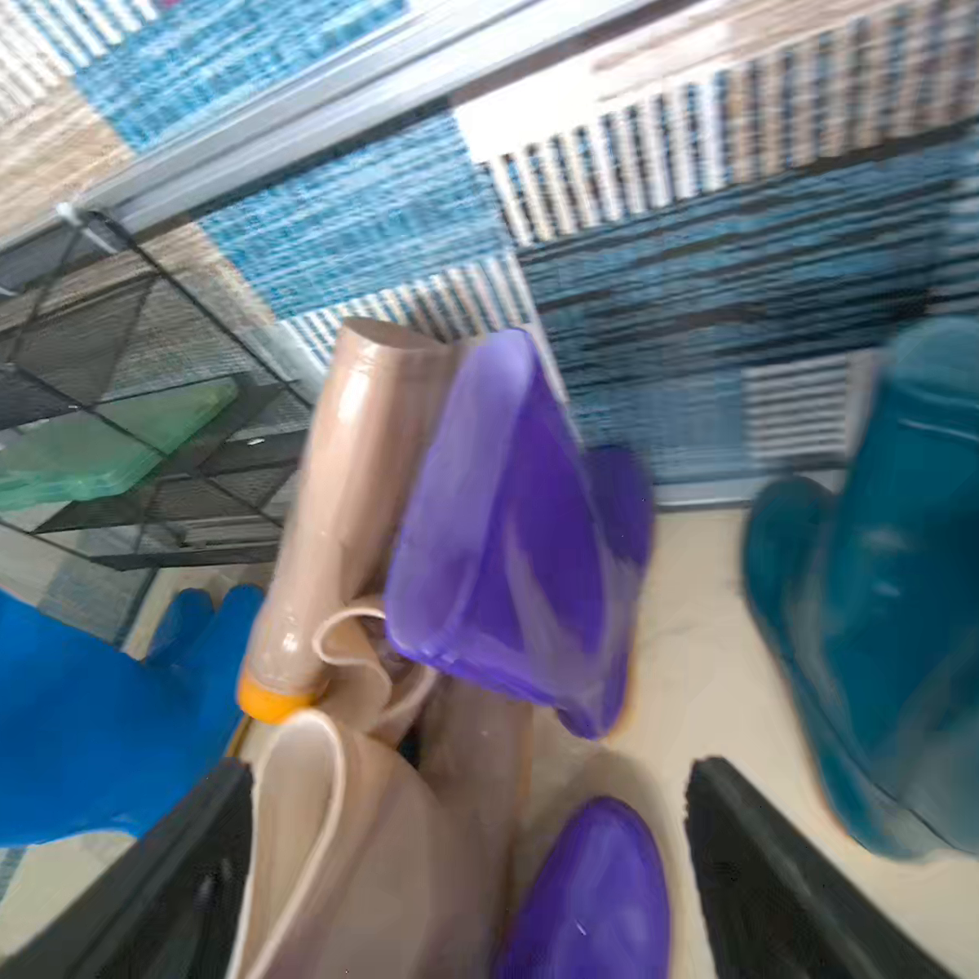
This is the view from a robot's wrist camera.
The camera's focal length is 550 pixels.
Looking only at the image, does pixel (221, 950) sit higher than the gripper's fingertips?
No.
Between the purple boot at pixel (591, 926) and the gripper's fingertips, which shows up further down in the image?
In the image, the purple boot at pixel (591, 926) appears further down.
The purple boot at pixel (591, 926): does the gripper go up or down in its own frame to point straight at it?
It's down in the gripper's frame.
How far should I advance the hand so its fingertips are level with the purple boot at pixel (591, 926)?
12.2 cm.
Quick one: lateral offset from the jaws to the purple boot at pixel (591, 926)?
My estimate is 7.0 cm right.
